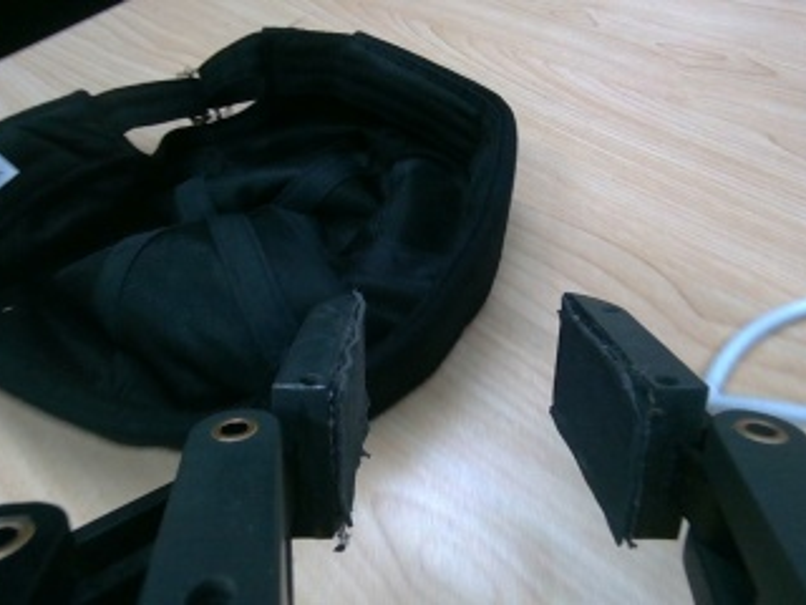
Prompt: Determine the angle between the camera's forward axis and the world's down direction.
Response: Approx. 38 deg

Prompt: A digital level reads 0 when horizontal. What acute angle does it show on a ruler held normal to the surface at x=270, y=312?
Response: Approx. 72 deg

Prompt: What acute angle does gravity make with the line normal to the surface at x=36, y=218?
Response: Approx. 81 deg

